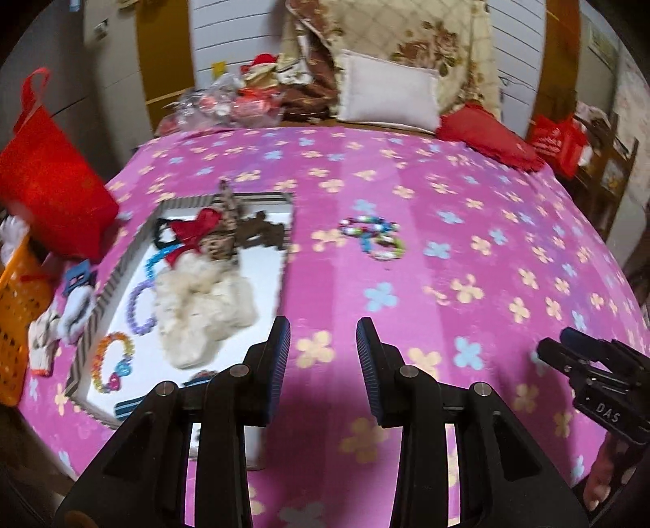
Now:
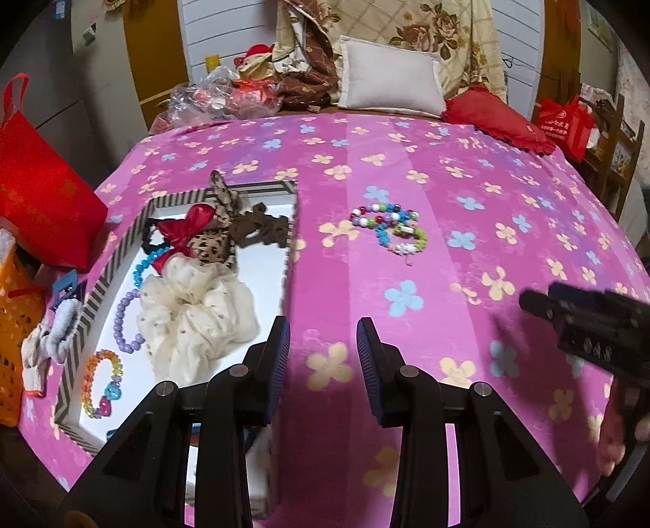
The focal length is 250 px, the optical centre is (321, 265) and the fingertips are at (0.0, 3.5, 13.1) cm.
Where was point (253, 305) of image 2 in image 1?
[253, 296]
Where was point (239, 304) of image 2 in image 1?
[242, 295]
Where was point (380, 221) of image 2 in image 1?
[365, 231]
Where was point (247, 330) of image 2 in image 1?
[248, 317]
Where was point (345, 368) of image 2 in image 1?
[328, 351]
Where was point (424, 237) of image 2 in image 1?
[403, 246]
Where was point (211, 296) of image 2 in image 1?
[218, 288]
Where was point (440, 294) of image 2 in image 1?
[413, 295]
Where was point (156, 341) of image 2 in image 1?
[169, 324]
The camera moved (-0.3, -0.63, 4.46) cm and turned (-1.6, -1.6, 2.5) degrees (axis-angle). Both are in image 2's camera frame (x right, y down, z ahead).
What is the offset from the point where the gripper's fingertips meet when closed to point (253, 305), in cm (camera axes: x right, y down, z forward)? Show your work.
Match in image 1: (253, 296)
Lens distortion: too large to triangulate
Estimated depth ≈ 21.6 cm
Right of the camera ≈ -6.1 cm
Down from the camera ≈ 3.5 cm
Offset = (right, down, depth) - fingertips = (-6.1, 3.5, 21.6) - (0.0, 3.5, 13.1) = (-6.1, 0.0, 8.5) cm
Is that point where the fingertips would close? no
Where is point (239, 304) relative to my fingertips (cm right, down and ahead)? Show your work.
Match in image 1: (242, 295)
Lens distortion: small
With the camera's turn undone = (242, 295) rotated by (1.6, 1.6, -2.5) degrees = (251, 291)
Shift in y = 291 - 304 = -13 px
Pixels from centre = 291 - 265 = 26 px
Depth = (focal length · move down - pixels from centre · move ahead) / shift = (250 · (-0.63) - 26 · 4.46) / (-13) = (-157.5 - 115.96) / (-13) = -273.46 / (-13) = 21.0 cm
Right of the camera ≈ -7.2 cm
Down from the camera ≈ 3.5 cm
Offset = (right, down, depth) - fingertips = (-7.2, 3.5, 21.0) - (0.0, 3.5, 13.1) = (-7.2, 0.0, 7.9) cm
Is that point where the fingertips would close? no
